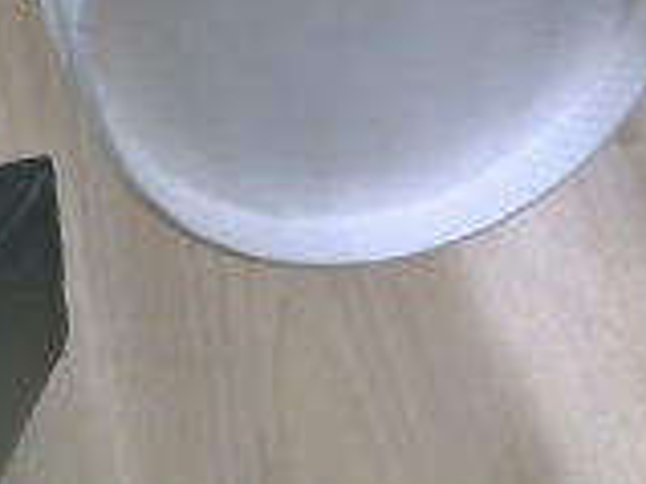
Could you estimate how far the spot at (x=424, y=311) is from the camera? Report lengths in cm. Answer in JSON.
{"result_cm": 18.6}
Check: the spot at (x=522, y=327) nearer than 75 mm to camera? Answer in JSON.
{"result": false}
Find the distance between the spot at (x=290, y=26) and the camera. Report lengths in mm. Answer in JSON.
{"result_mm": 81}
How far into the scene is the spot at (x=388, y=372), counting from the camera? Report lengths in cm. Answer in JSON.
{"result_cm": 18.3}
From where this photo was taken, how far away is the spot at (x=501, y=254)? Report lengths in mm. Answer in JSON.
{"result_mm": 187}
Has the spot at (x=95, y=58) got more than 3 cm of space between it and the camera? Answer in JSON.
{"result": true}
